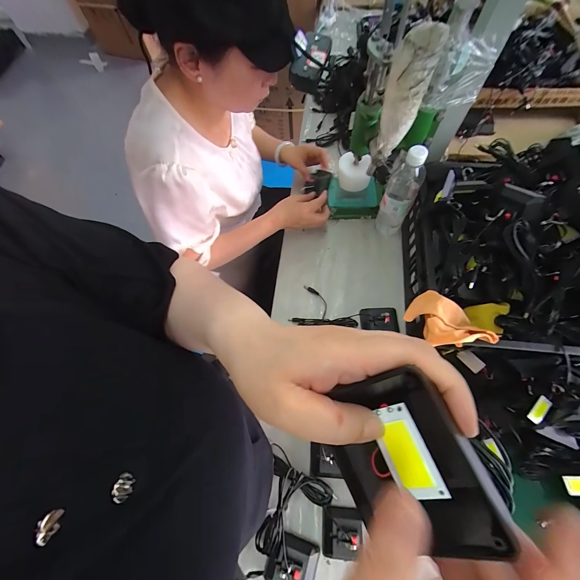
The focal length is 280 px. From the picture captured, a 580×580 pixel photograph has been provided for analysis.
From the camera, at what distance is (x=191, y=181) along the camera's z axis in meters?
0.486

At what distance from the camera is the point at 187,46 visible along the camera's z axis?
386mm

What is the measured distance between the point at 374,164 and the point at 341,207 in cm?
18.9

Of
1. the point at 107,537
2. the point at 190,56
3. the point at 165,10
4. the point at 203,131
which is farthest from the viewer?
the point at 203,131

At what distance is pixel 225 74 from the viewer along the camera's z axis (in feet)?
1.395

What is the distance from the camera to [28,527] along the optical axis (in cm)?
12.4

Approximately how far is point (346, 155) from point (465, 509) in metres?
0.671

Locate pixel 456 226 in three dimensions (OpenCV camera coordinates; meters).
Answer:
(0.313, -0.119, 0.518)

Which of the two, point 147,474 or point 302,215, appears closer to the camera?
point 147,474

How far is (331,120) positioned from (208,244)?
0.645 m

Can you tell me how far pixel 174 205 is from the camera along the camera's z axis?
19.52 inches

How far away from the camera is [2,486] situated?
0.120 m

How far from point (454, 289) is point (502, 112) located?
708 mm

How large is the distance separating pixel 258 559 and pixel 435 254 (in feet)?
2.009

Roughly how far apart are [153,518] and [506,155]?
30.85 inches

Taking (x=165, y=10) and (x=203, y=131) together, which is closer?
(x=165, y=10)

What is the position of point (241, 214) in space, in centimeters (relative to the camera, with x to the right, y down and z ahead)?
(-12.0, -18.8, 68.3)

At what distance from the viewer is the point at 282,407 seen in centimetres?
13.7

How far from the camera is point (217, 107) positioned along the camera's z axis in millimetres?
500

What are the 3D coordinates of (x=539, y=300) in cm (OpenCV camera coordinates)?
(40.2, 1.8, 44.4)

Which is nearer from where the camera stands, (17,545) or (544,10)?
(17,545)

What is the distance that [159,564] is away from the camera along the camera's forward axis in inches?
6.48

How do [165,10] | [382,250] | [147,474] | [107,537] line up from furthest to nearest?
1. [382,250]
2. [165,10]
3. [147,474]
4. [107,537]
